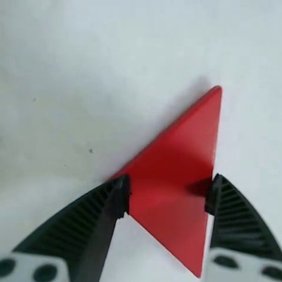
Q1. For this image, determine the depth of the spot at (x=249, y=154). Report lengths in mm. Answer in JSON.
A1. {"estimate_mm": 134}

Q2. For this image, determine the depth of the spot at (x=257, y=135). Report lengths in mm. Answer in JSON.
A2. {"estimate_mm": 130}

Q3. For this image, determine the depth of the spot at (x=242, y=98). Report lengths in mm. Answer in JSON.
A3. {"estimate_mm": 121}

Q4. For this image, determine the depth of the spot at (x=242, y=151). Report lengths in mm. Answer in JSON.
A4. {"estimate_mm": 133}

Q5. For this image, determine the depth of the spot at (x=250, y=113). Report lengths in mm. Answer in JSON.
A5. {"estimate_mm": 125}

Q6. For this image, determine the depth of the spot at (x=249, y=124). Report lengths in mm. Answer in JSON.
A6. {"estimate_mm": 127}

